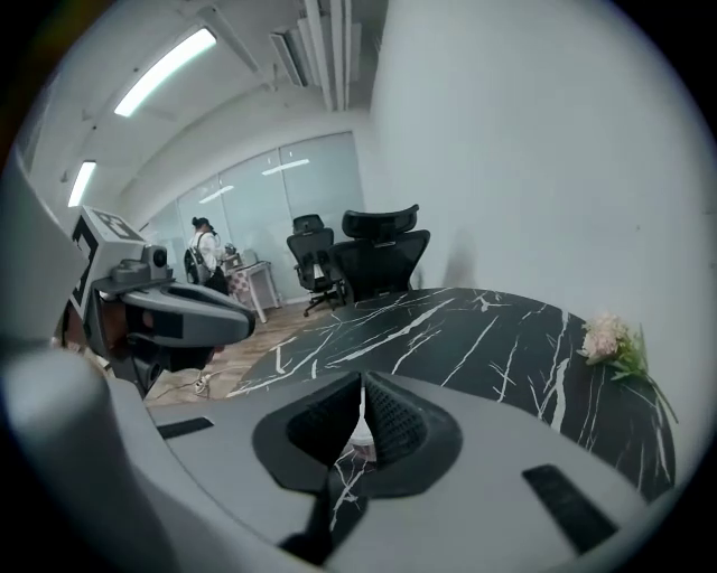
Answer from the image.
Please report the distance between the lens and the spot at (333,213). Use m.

2.40 m

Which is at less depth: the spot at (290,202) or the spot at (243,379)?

The spot at (243,379)

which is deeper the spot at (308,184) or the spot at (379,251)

The spot at (308,184)

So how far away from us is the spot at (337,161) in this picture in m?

2.14 m

